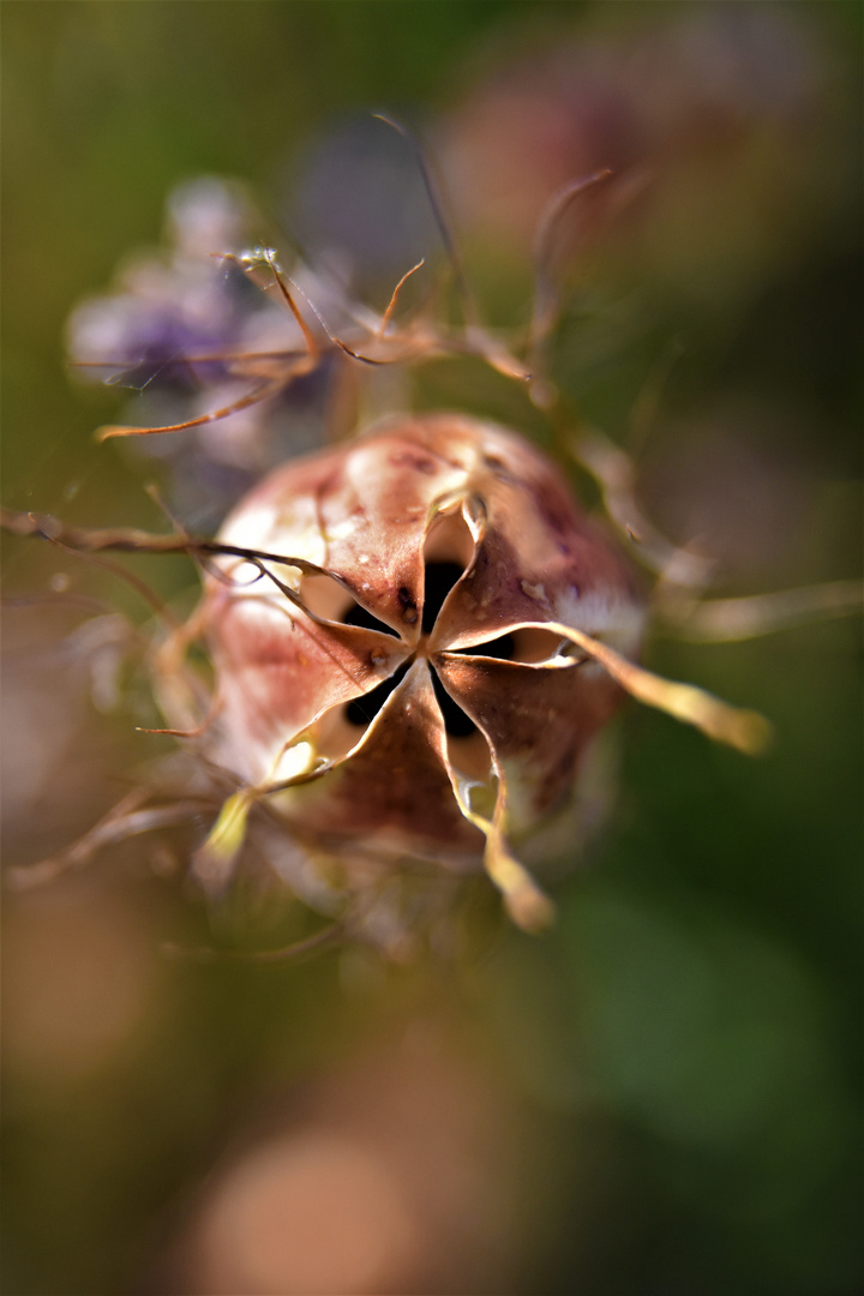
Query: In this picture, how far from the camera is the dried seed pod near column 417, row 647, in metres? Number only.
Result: 0.061
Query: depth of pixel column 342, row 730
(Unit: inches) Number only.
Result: 2.6
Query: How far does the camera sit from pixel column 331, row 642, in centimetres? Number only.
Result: 6.3
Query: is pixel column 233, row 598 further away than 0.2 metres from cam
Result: No.
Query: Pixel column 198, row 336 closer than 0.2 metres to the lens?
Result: Yes.
